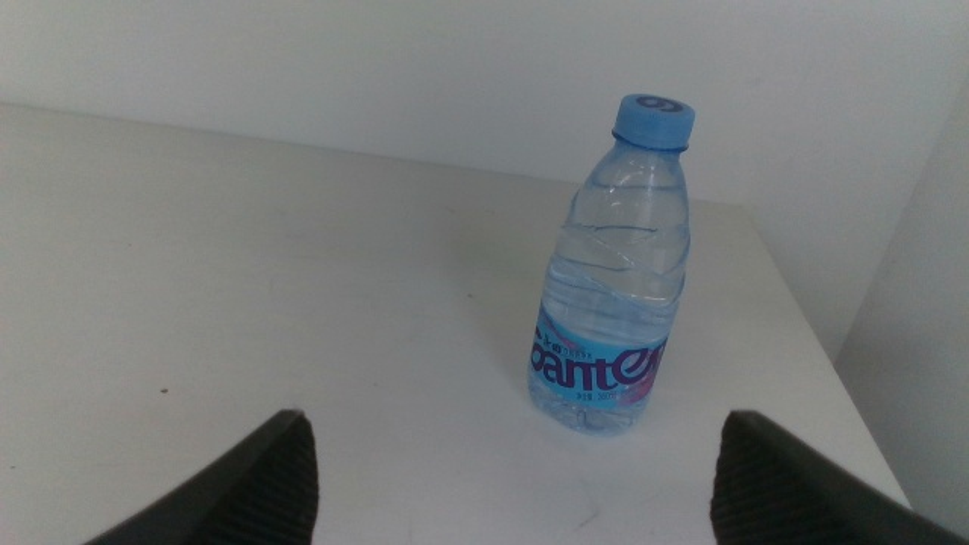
Q1. Planning a pinch grasp: is the bottle narrower than the 10 cm finger gap?
Options: Yes | No
A1. Yes

Q2. Depth reading at the bottle?
Options: 102.8 cm | 55.4 cm | 190.9 cm | 29.8 cm
A2. 29.8 cm

